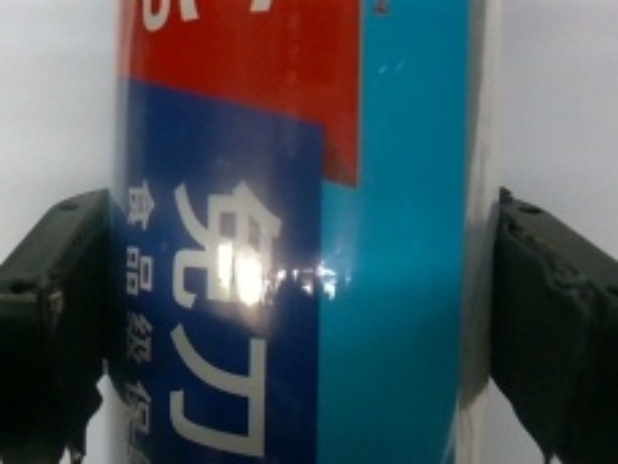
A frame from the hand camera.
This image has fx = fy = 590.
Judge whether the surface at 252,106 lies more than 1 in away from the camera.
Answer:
yes
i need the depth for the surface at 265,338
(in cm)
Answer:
roughly 6.6 cm
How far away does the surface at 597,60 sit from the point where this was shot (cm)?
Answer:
roughly 18.9 cm
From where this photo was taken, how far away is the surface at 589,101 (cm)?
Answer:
roughly 18.6 cm
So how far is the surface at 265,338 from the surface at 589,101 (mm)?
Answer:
roughly 157 mm
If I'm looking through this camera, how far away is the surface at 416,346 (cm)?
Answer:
roughly 6.7 cm
